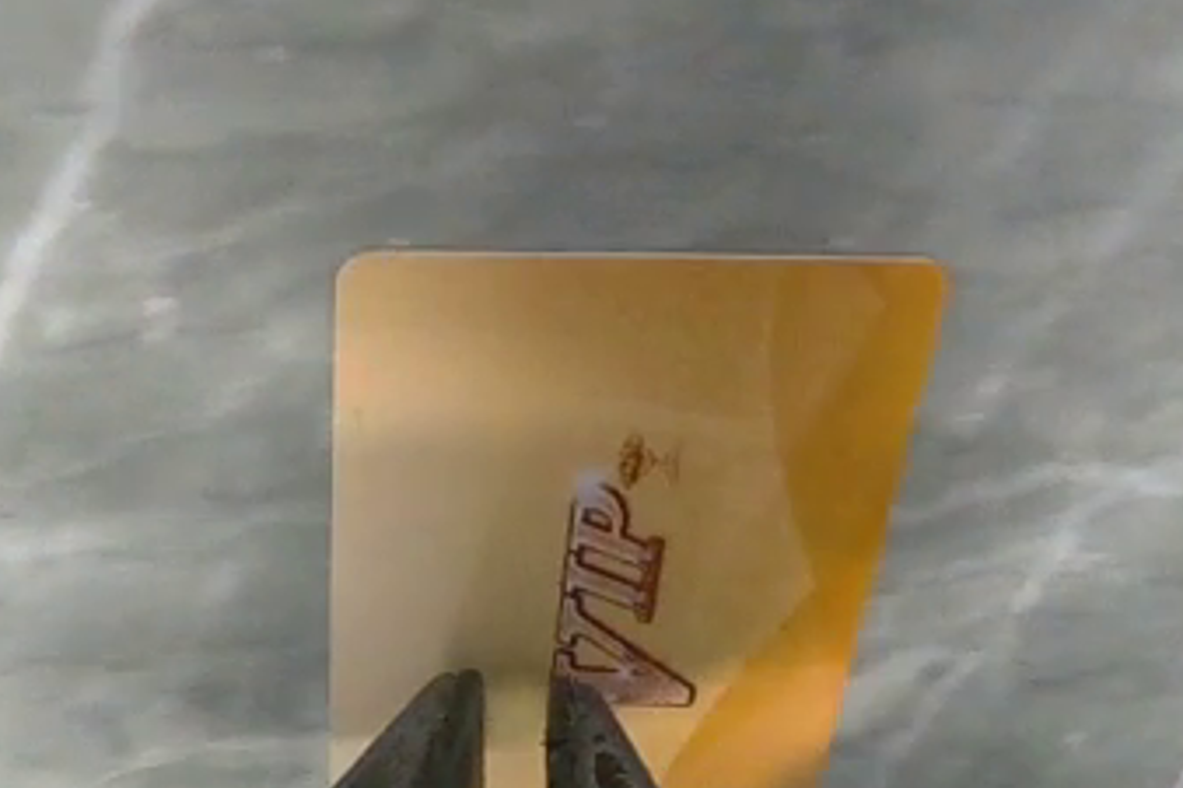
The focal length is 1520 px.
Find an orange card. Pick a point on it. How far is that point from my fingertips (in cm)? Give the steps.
Where the fingertips would meet: pixel (511, 705), depth ≈ 14.9 cm
Orange card: pixel (624, 422), depth ≈ 13.7 cm
Forward = object depth - fingertip depth = 13.7 - 14.9 = -1.2 cm
Right of the fingertips ≈ 1.1 cm
Down from the fingertips ≈ -2.7 cm
Total distance = √(forward² + right² + down²) = √((-1.2)² + 1.1² + (-2.7)²) = 3.2 cm
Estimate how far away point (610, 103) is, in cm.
12.0
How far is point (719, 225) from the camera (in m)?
0.128
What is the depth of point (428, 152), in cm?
11.9
